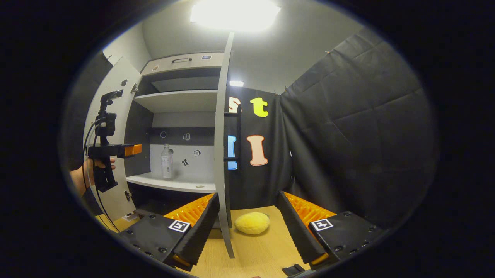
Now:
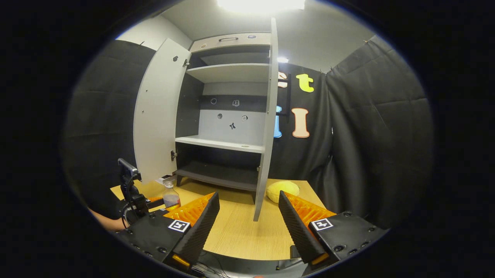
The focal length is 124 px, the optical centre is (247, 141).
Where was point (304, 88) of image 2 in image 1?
[259, 113]
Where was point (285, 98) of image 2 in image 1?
[238, 127]
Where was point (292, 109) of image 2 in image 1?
[247, 138]
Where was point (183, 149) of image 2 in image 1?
[136, 189]
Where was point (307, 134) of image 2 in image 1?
[265, 161]
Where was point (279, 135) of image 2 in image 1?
[235, 166]
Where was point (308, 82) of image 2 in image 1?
[263, 106]
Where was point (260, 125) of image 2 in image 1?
[213, 160]
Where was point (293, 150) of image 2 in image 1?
[253, 177]
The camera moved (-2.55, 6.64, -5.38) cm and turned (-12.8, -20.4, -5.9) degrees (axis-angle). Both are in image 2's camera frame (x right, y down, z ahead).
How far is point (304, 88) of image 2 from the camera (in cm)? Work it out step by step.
Same point in image 1: (259, 113)
Lens distortion: too large to triangulate
Depth by eye ~ 101.2 cm
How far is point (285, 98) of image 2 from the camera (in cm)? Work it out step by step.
Same point in image 1: (238, 127)
Lens distortion: too large to triangulate
Depth by eye ~ 101.1 cm
